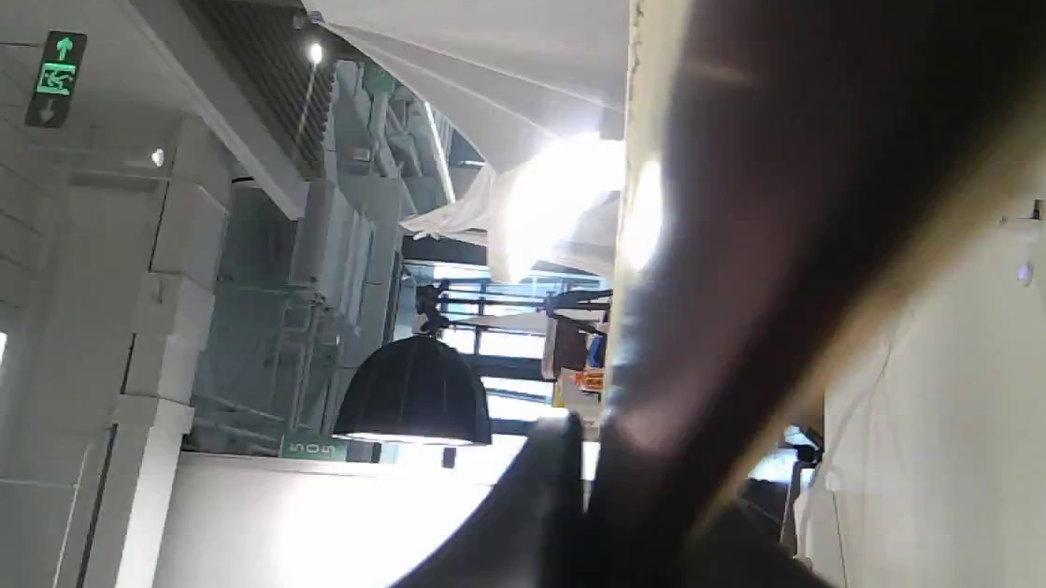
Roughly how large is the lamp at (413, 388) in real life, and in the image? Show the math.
Real span ~ 63.3 cm
Edge pixels: (350, 385), (485, 393)
Span in pixels = sqrt((485 - 350)**2 + (393 - 385)**2) = 135 px
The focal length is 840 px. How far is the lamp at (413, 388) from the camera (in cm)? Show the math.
Distance = focal length * real span / span in pixels = 840 * 63.3 / 135 = 393.9 cm
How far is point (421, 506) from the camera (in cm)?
435.4
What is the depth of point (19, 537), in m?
3.738
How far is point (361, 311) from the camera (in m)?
6.140
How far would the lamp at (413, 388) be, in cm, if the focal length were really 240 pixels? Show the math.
Distance = focal length * real span / span in pixels = 240 * 63.3 / 135 = 112.5 cm
